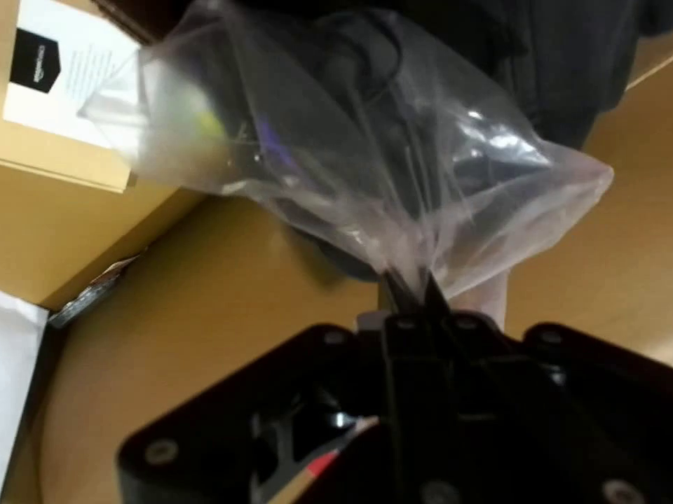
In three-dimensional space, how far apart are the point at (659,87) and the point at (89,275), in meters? About 0.705 m.
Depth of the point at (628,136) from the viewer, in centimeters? About 40.9 cm.
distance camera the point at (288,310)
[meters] About 0.543 m.
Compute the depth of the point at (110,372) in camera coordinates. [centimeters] About 66.2 cm.
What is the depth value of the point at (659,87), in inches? About 15.8 in.
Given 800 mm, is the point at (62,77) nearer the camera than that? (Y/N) Y.
